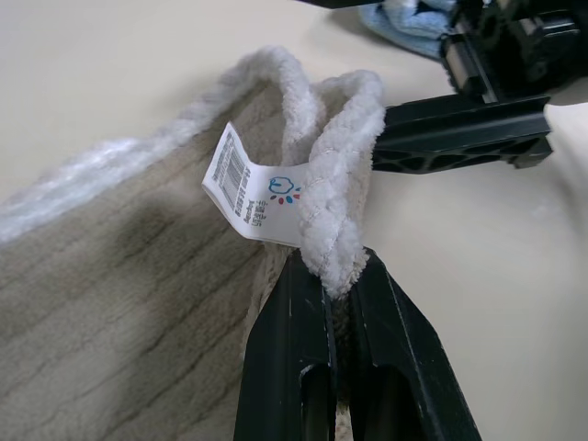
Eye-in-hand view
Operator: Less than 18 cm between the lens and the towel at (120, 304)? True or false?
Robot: True.
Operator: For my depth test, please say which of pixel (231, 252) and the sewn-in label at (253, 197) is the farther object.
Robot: Pixel (231, 252) is further away.
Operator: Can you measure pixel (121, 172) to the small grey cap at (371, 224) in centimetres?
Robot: I can't find the small grey cap in this picture.
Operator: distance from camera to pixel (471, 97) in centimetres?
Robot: It's roughly 13.5 cm from the lens.
